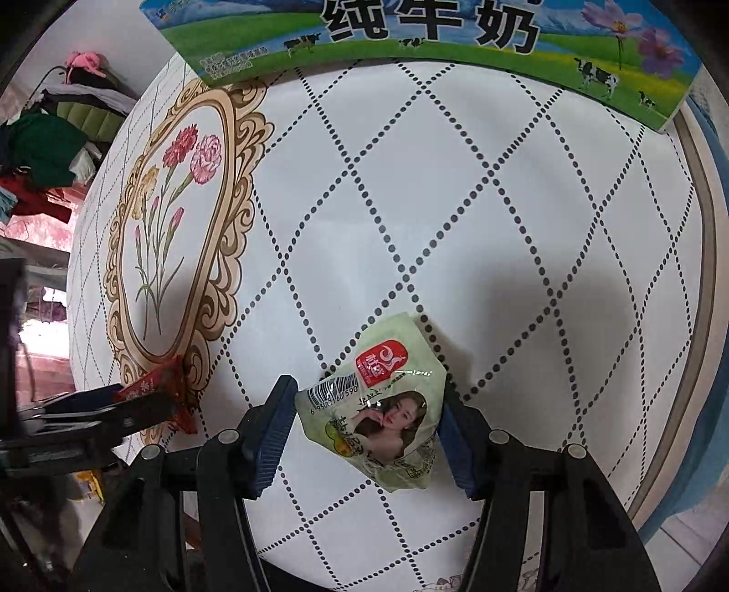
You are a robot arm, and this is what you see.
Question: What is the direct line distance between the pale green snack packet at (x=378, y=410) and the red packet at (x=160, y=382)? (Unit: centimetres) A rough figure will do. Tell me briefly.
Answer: About 16 centimetres apart.

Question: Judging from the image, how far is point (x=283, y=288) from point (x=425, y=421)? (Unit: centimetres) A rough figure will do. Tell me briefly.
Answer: About 10 centimetres.

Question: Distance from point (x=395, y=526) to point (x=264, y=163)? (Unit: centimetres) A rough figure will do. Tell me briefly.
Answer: roughly 23 centimetres

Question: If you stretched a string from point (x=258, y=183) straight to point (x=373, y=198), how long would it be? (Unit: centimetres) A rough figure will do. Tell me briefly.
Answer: Around 7 centimetres.

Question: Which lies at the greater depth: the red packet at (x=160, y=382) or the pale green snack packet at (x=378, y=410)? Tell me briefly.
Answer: That's the red packet.

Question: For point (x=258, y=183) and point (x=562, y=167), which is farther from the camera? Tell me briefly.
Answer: That would be point (x=258, y=183).

